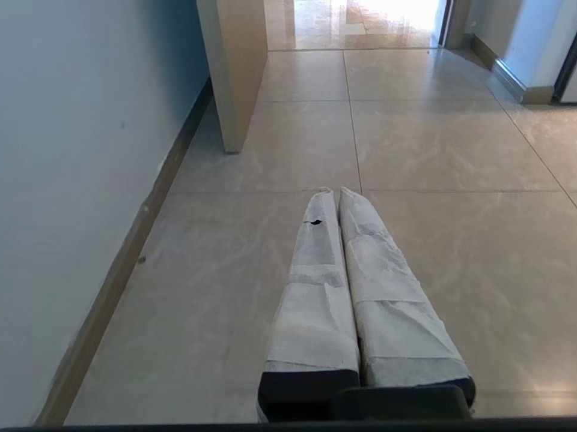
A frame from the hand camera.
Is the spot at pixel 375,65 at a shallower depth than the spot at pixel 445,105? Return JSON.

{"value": false}

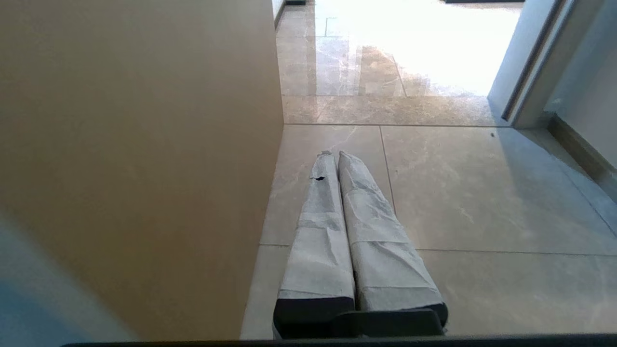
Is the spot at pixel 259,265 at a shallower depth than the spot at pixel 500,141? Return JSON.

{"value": true}

